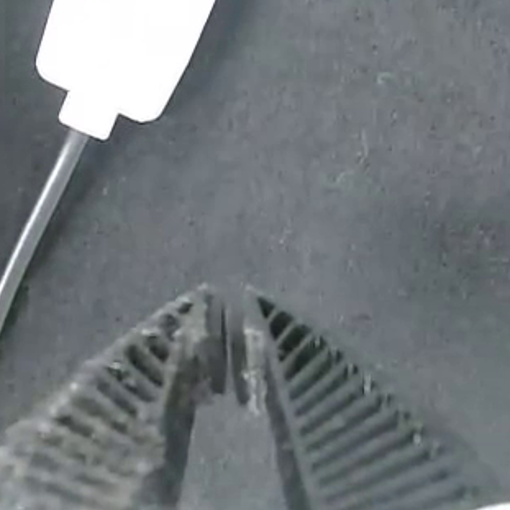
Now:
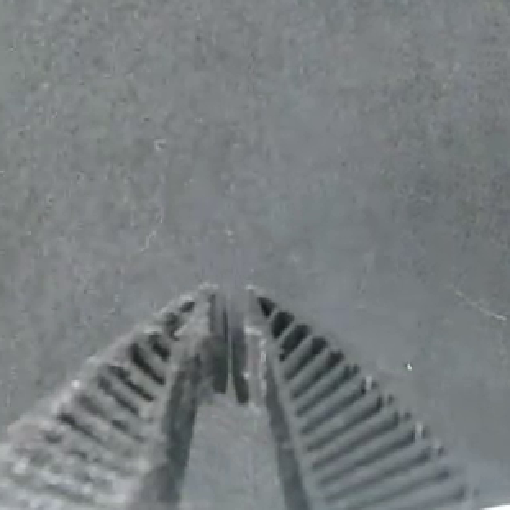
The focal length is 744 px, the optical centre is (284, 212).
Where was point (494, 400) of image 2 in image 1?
out of view
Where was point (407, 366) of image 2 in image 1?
out of view
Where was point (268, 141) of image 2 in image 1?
[494, 110]
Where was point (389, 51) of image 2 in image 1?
out of view
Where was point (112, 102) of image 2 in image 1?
[341, 18]
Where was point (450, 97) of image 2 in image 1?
out of view
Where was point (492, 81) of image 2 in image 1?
out of view
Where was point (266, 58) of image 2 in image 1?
out of view
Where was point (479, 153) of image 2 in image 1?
out of view
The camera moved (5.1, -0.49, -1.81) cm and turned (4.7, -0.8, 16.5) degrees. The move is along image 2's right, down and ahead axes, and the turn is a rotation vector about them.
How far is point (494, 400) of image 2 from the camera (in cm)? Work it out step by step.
Match in image 1: out of view, so can't triangulate
Depth by eye: about 19.8 cm
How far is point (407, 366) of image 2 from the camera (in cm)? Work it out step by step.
Match in image 1: out of view, so can't triangulate
Depth by eye: about 19.8 cm
